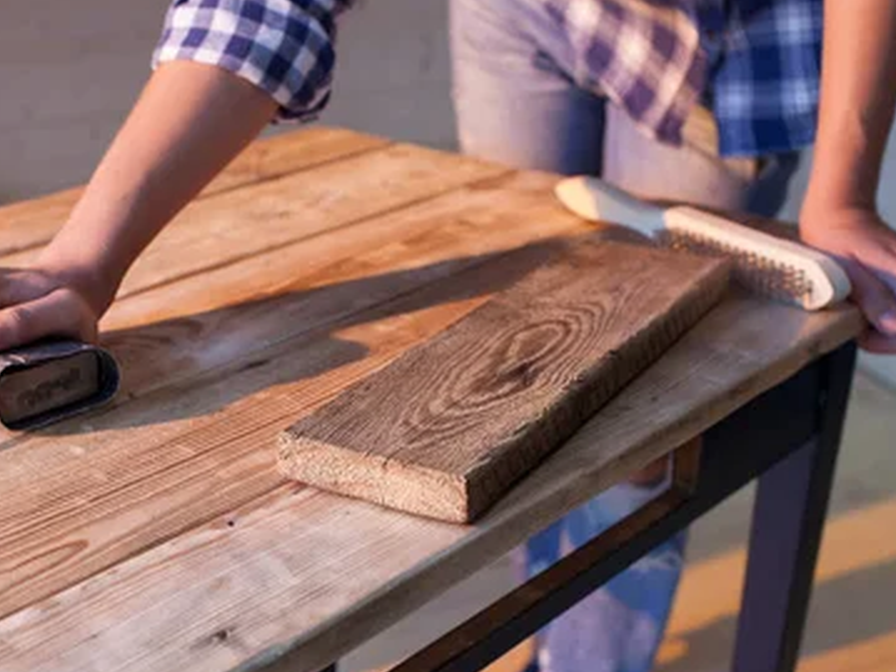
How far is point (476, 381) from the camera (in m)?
0.800
